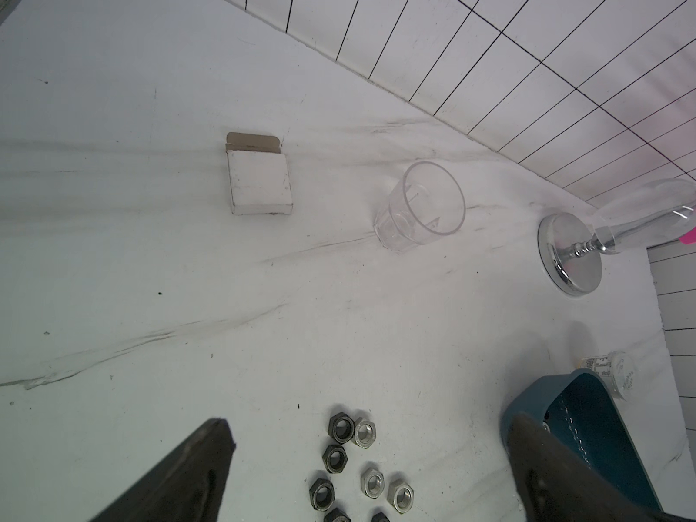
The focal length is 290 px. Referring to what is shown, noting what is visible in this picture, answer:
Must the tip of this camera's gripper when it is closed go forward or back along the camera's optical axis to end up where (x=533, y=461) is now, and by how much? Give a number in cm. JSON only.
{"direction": "back", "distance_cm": 1.8}

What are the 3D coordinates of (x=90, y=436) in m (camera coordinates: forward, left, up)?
(0.229, 0.196, -0.125)

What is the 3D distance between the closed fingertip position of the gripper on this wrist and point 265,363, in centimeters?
21.6

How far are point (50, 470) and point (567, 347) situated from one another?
0.63 metres

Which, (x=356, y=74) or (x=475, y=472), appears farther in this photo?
(x=356, y=74)

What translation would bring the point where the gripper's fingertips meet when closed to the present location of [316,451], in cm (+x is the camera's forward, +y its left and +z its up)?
(19.2, 3.4, -12.4)

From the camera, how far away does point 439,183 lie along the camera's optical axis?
1.114 ft

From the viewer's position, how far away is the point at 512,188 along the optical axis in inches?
20.59

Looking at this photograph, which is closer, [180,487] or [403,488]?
[180,487]

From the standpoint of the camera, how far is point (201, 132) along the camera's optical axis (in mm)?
325

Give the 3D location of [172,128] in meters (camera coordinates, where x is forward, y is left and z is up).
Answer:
(0.314, 0.184, 0.131)

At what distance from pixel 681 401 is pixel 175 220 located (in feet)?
3.08

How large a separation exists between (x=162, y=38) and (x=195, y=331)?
309mm

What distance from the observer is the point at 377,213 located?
0.38 m

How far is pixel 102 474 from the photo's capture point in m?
0.23

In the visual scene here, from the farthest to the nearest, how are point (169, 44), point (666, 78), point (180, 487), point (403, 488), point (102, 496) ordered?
1. point (666, 78)
2. point (169, 44)
3. point (403, 488)
4. point (102, 496)
5. point (180, 487)

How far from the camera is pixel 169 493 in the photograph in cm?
6.9

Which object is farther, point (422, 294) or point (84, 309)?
point (422, 294)

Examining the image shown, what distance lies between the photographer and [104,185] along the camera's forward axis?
0.28m

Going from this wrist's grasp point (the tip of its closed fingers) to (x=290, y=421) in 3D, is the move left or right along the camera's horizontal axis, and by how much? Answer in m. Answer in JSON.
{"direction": "left", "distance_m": 0.058}

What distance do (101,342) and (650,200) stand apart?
61.1 centimetres

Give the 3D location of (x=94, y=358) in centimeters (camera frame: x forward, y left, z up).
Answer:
(24.2, 20.4, -7.4)

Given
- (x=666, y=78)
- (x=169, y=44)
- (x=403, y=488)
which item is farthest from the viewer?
(x=666, y=78)

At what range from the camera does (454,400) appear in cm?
36.2

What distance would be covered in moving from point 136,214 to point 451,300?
1.228 ft

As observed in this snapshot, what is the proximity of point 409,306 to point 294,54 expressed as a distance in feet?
1.16

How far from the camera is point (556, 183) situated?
592 mm
